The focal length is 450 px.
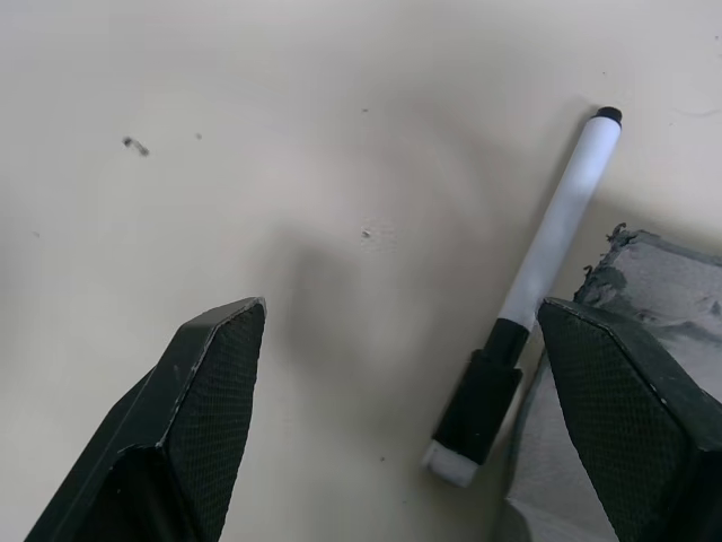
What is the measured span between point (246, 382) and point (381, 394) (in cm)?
4.2

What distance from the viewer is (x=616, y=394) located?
72 millimetres

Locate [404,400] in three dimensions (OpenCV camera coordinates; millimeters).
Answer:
(11, 34, 118)

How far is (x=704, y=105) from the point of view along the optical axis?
0.126m

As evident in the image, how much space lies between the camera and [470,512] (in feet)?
0.358

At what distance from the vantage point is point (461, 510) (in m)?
0.109

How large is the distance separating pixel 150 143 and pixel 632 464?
157 millimetres

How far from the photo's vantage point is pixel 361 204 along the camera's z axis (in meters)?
0.134

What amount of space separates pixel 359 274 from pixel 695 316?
82mm

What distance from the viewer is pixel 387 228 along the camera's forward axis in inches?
5.16

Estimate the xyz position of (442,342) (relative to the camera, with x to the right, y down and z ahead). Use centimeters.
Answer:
(2.2, 1.9, 12.2)

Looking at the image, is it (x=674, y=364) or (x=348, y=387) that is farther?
(x=348, y=387)

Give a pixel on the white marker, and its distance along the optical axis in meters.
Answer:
(539,283), 0.114 meters

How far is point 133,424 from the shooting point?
6.0cm

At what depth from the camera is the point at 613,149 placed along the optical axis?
0.408 feet

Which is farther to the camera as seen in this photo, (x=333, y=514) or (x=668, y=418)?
(x=333, y=514)

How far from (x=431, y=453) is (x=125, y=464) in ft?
0.244
